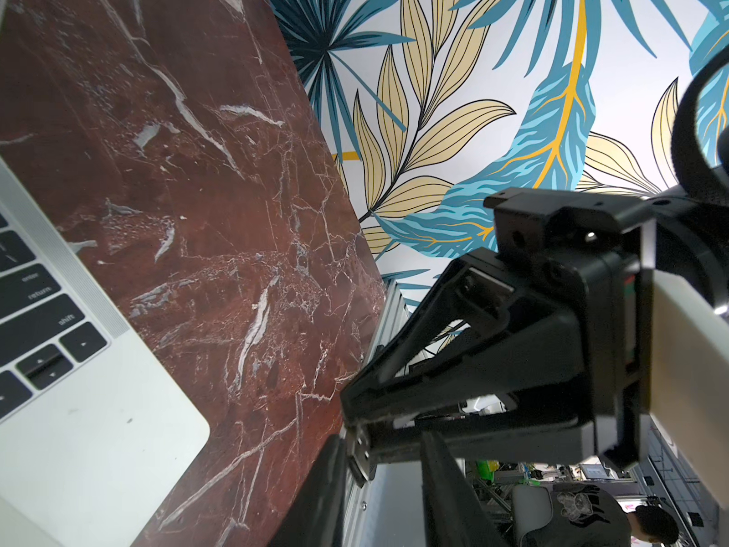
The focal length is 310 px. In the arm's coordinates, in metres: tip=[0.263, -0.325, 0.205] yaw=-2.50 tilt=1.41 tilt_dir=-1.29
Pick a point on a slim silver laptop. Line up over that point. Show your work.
Slim silver laptop: pixel (79, 431)
Going straight down, the gripper lands at: (56, 486)
Gap right in the image ≈ -0.003 m
Gap up in the image ≈ 0.022 m
Image right, in the arm's axes = (cos(yaw), sin(yaw)) = (cos(-2.50), sin(-2.50)) = (-0.801, -0.598)
Image up, in the arm's axes = (-sin(yaw), cos(yaw)) = (0.598, -0.801)
Move = gap right · image right + gap up · image up = -0.003 · (-0.801, -0.598) + 0.022 · (0.598, -0.801) = (0.016, -0.016) m
Goal = tip + move = (0.263, -0.325) + (0.016, -0.016) = (0.279, -0.341) m
Length of the move = √(0.016² + (-0.016)²) = 0.023 m
Lined up before moving (within 0.02 m)? 0.023 ≥ 0.02, so no
